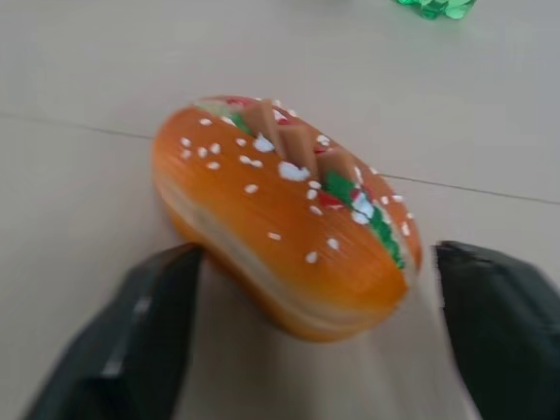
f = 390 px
depth to point (351, 353): 107 millimetres
farther one between point (103, 219) and point (302, 173): point (103, 219)
sensor-to-point (503, 286) distance: 70 millimetres
